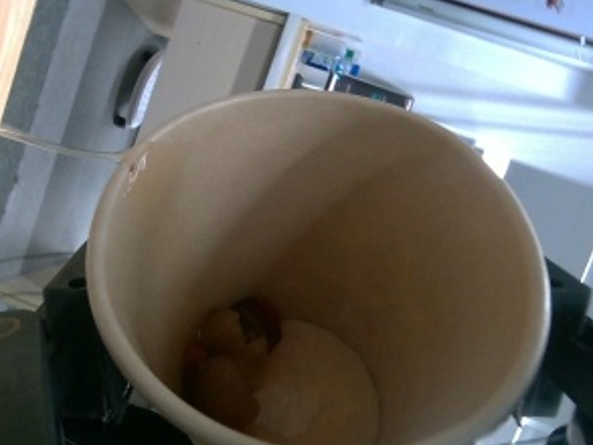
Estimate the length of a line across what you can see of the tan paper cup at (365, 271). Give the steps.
True size ≈ 7.1 cm
Opposite edges: (88, 271), (543, 271)
Size in the image = 543 − 88 = 455 px
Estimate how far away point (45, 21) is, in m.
1.289
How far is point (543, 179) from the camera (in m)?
2.080
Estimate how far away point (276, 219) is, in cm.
12.6
